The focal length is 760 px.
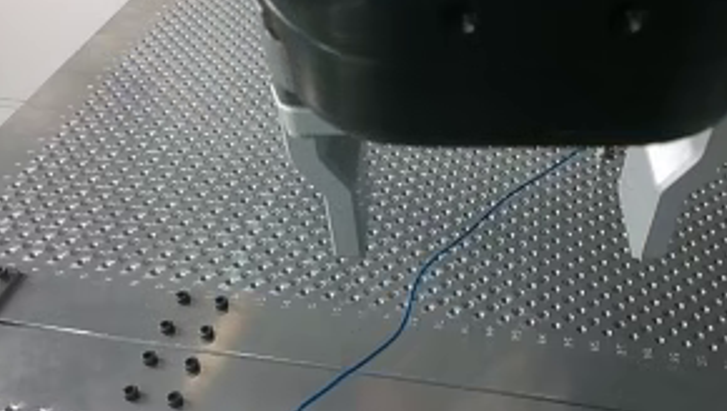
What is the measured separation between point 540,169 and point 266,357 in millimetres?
334

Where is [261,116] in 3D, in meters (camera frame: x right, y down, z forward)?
(-0.104, -0.092, 0.803)

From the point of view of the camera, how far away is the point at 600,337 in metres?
0.571

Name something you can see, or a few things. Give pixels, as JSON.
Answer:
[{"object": "blue cable", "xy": [407, 314]}]

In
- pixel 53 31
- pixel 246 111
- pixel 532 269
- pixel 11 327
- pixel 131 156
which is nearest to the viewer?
pixel 11 327

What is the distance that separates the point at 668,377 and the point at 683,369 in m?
0.015

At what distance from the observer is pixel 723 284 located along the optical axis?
61.3 cm

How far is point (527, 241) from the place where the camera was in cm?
65.4

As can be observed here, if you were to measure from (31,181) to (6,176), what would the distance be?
0.99 inches

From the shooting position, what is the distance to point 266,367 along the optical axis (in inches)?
21.72

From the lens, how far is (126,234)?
0.662 m

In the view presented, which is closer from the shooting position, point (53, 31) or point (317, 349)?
point (317, 349)

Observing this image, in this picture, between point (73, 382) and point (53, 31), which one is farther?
point (53, 31)

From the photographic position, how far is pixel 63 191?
706 mm

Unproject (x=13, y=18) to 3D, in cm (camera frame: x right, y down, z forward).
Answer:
(-80.1, -43.1, 186.0)

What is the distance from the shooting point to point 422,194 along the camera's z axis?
70.5 centimetres

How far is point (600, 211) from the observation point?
687 millimetres

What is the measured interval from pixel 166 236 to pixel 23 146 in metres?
0.201
